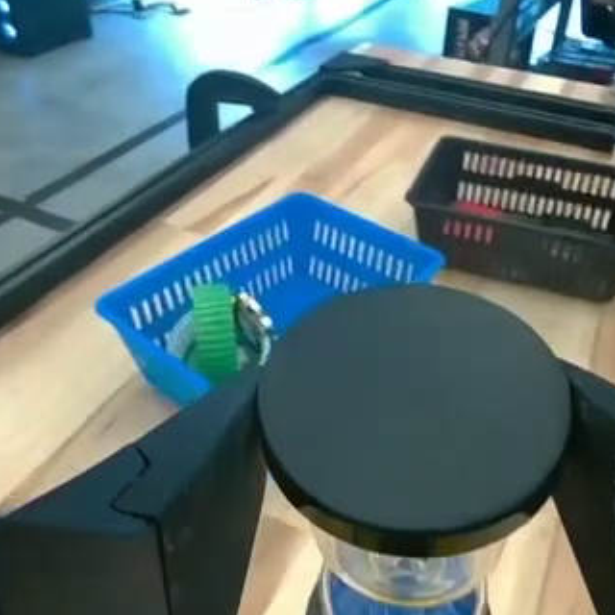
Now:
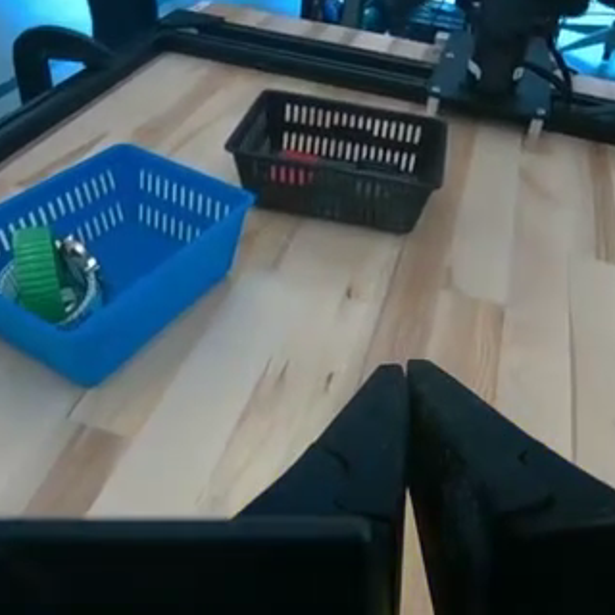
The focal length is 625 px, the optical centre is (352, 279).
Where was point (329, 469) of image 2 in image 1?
on the gripper
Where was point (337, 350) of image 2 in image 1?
hidden
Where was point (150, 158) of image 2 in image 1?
[326, 208]
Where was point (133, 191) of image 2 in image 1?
[306, 243]
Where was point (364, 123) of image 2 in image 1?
[552, 175]
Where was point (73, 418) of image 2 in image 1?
hidden
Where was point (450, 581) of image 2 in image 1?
on the gripper
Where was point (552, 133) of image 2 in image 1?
out of view
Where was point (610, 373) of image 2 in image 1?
out of view
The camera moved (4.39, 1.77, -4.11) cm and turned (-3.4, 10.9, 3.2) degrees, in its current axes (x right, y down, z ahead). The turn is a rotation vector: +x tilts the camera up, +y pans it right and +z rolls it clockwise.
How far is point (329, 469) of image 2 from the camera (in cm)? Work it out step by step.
In image 1: it moves with the camera, so can't triangulate
Depth ≈ 6.7 cm
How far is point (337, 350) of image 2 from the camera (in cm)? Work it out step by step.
In image 1: hidden, so can't triangulate
Depth ≈ 37.3 cm
